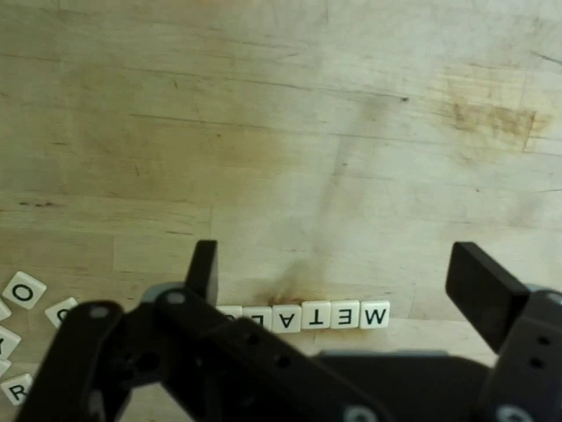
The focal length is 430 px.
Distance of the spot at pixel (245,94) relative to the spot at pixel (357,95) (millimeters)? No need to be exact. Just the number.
61
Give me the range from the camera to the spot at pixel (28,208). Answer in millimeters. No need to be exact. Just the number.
230
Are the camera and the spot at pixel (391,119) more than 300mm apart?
no
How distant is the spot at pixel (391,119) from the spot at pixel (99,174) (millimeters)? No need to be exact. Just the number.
164
